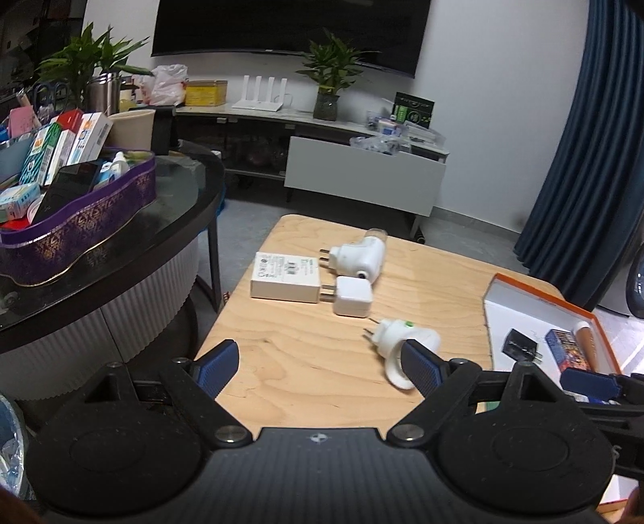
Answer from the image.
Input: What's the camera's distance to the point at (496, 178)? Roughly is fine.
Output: Maybe 144 cm.
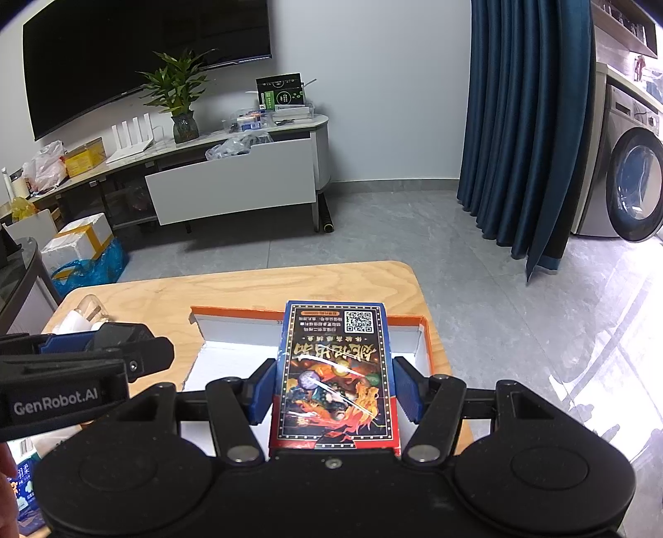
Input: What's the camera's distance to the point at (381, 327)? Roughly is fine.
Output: Maybe 15 cm.
